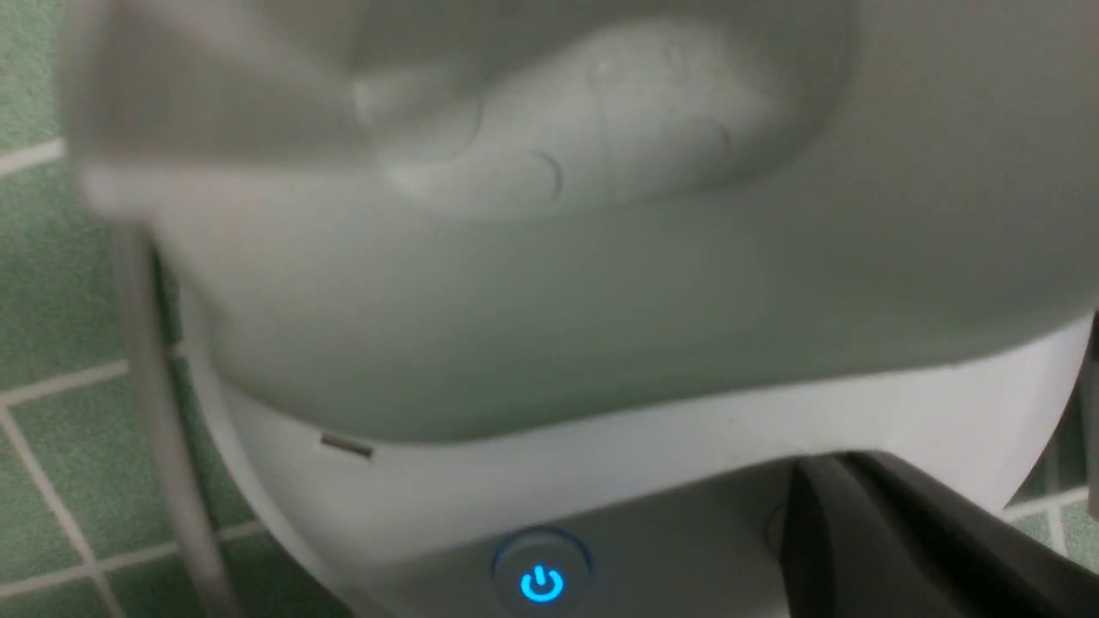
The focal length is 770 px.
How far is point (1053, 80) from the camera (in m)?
0.06
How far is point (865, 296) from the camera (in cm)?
6.7
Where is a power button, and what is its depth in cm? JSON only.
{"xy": [539, 569], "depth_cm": 12.3}
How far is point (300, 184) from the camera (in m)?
0.08
